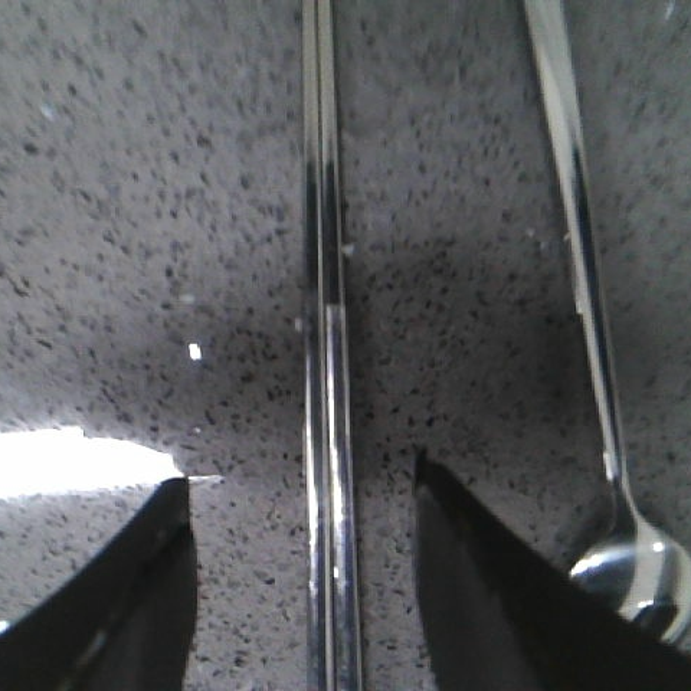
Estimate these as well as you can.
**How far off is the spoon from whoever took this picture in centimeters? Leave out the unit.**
18.2

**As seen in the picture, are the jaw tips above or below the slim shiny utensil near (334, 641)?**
above

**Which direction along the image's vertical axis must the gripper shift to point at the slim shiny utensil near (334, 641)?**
down

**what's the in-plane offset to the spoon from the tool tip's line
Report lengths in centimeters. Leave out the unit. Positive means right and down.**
(8.4, 5.0)

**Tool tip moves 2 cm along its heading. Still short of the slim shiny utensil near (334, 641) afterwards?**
yes

